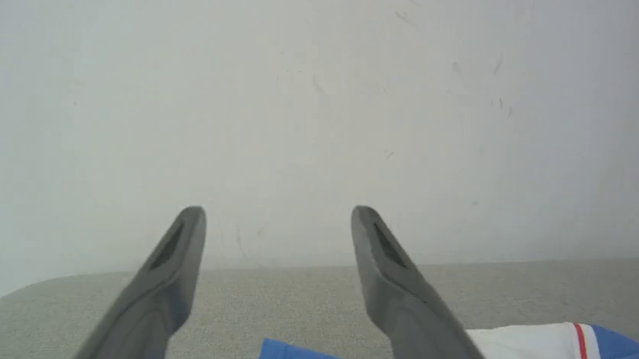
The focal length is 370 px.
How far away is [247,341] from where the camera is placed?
1.121 feet

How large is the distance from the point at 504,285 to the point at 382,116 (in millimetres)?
280

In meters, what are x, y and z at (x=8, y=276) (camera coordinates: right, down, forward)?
(-0.536, 0.167, 0.588)

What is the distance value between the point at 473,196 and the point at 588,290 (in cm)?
21.6

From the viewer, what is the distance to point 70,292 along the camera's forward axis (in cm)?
42.3

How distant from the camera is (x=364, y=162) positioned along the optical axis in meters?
0.589

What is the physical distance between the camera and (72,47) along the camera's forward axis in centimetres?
48.6

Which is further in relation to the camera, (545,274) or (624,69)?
(624,69)

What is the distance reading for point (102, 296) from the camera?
16.16 inches

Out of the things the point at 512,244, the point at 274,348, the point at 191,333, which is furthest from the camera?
the point at 512,244

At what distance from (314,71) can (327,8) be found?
84 millimetres

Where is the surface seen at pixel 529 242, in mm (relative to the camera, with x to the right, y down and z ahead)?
(368, 112, 671)

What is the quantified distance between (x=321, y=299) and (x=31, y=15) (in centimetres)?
52.7

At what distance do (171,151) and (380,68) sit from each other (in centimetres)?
33.0

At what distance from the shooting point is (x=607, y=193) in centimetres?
65.6

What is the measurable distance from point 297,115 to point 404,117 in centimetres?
16.2

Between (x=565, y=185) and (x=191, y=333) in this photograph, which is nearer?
(x=191, y=333)

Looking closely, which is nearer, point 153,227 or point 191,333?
point 191,333

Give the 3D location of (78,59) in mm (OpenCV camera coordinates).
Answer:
(-332, -166, 492)

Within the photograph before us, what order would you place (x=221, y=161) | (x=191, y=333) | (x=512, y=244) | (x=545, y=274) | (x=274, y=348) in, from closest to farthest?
(x=274, y=348), (x=191, y=333), (x=545, y=274), (x=221, y=161), (x=512, y=244)

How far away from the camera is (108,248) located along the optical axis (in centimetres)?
59.1

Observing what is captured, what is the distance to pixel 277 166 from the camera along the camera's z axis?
576 millimetres

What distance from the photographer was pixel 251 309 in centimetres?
39.1
